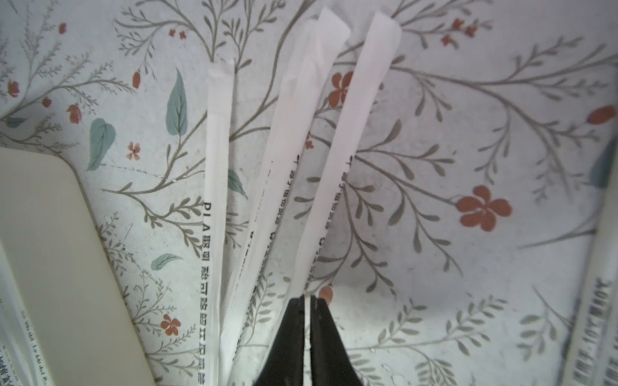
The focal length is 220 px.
Question: quick q: the spot at pixel <390, 343> under 20 centimetres from the cam?
Answer: Yes

Question: quick q: the spot at pixel <242, 189> under 8 centimetres from the cam?
Answer: No

Question: quick q: the spot at pixel <395, 362> under 19 centimetres from the cam?
Answer: Yes

Question: quick q: the spot at pixel <304, 240> under 6 centimetres from the cam?
Answer: No

